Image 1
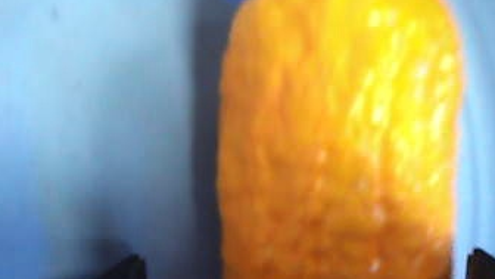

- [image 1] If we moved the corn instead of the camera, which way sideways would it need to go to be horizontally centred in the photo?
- left
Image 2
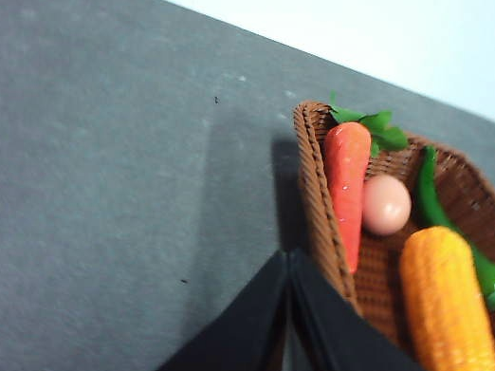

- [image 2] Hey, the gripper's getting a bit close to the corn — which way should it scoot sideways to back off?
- left
